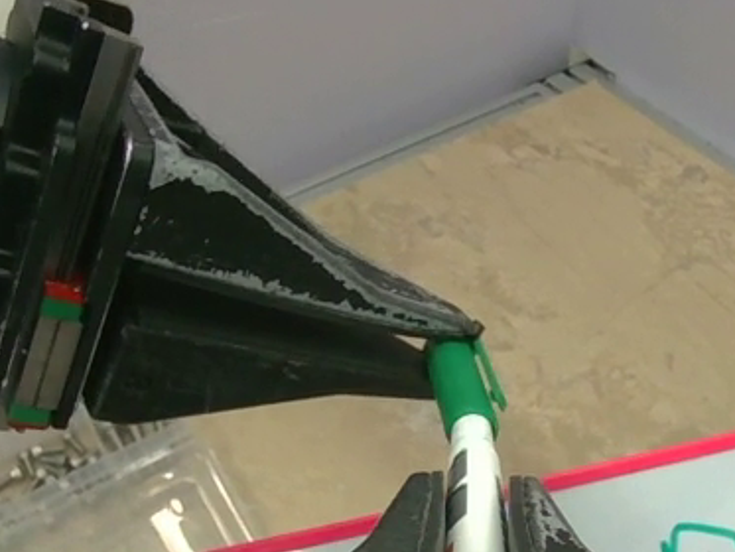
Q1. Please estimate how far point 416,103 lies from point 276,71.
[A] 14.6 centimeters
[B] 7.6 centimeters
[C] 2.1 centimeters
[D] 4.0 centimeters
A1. A

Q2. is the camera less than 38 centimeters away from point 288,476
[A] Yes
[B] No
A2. B

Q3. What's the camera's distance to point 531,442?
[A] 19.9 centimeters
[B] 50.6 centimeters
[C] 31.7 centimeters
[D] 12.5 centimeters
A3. B

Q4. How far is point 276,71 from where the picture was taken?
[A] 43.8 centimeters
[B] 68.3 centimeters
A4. B

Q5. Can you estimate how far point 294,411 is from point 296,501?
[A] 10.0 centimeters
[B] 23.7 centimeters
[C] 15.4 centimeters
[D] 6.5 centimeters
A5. D

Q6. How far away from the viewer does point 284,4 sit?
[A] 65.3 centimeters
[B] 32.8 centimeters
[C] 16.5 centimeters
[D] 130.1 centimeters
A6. A

